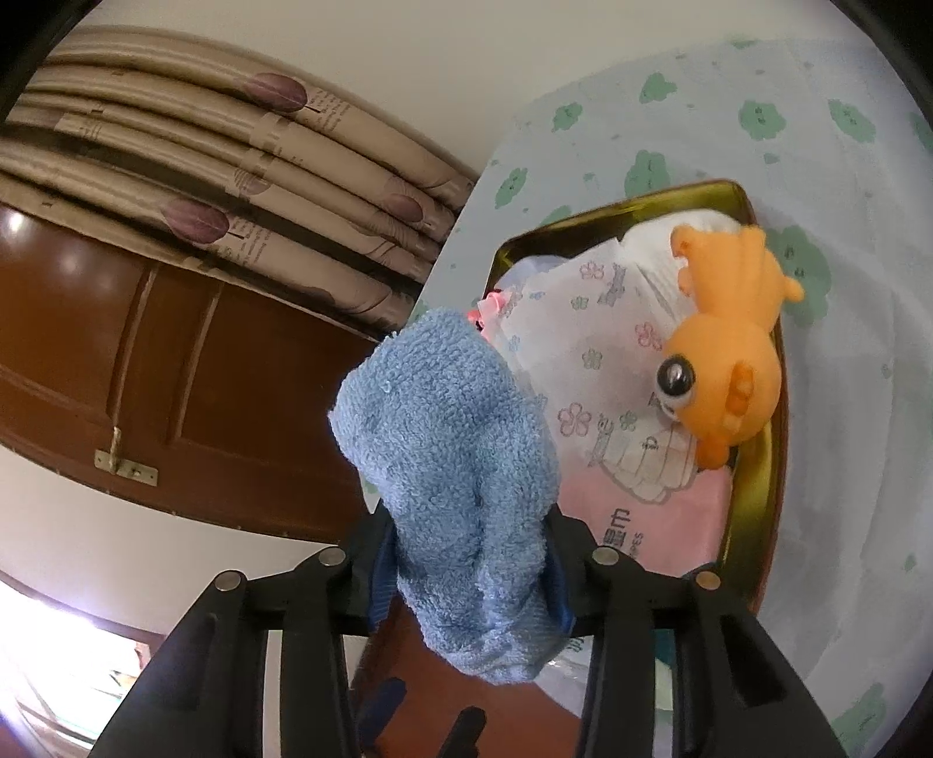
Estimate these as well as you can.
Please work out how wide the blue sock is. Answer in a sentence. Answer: The real width of the blue sock is roughly 49 millimetres.
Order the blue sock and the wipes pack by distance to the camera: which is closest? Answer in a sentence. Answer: In the comparison between the blue sock and the wipes pack, the closer to the camera is the blue sock.
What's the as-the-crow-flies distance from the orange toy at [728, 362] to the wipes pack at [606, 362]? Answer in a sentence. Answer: A straight line from the orange toy to the wipes pack would be 61 millimetres long.
